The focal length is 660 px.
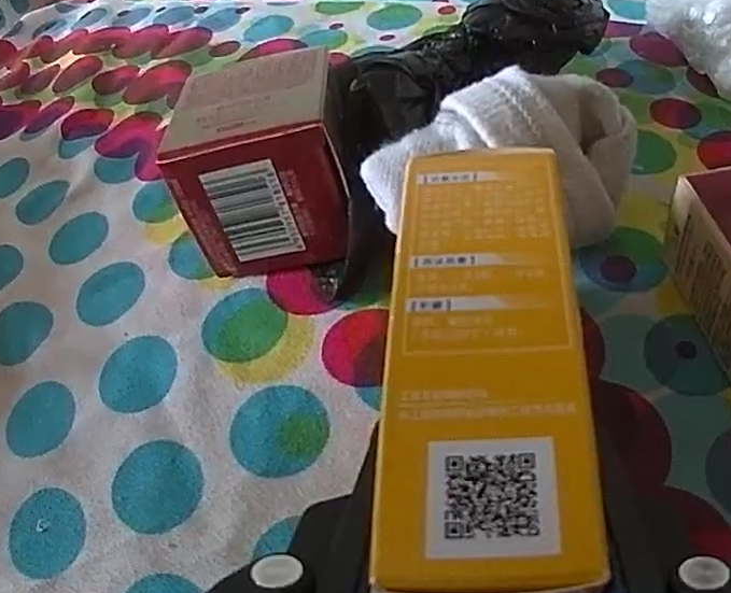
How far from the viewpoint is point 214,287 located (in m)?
0.187

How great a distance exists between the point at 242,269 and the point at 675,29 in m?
0.175

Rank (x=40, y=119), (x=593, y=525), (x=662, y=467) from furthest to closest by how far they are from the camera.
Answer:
(x=40, y=119) > (x=662, y=467) > (x=593, y=525)

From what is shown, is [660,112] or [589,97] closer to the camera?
[589,97]

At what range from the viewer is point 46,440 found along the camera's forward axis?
6.39 inches

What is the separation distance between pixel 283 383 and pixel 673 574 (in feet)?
0.356

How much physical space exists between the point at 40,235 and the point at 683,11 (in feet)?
0.811

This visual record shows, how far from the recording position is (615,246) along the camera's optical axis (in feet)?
0.563

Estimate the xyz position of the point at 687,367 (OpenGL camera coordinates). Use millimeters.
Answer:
(76, -18, -143)

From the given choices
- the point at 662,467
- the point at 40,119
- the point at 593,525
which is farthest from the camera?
the point at 40,119

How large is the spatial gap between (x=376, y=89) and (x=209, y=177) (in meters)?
0.048

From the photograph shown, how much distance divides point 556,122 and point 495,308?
0.064m

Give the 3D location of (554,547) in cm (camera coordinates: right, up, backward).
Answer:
(2.3, -3.2, -7.8)

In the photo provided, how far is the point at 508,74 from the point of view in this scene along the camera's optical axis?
151 millimetres

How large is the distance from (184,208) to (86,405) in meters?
0.059

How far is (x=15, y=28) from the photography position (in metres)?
0.354

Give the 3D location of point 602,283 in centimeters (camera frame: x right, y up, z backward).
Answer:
(6.1, 0.3, -16.4)

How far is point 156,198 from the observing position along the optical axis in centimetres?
22.0

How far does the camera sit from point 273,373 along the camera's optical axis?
16.4cm

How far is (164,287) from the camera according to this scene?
0.627 ft

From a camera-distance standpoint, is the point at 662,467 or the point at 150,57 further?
the point at 150,57

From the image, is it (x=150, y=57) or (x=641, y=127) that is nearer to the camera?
(x=641, y=127)

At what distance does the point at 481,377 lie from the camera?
0.095 m
